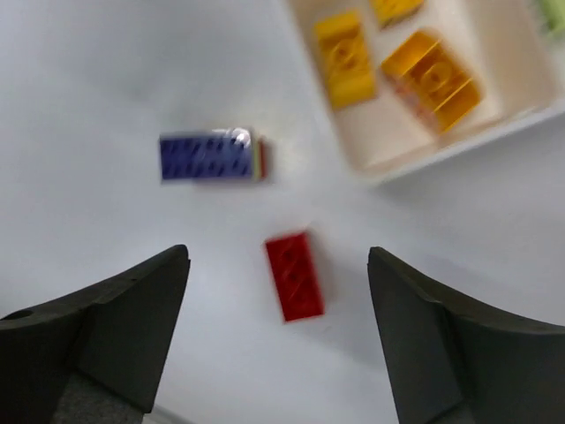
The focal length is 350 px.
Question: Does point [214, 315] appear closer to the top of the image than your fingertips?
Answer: No

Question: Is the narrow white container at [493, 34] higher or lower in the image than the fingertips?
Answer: Higher

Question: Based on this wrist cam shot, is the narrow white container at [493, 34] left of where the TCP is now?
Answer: No

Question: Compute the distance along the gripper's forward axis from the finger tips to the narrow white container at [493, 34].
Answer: 15.7 cm

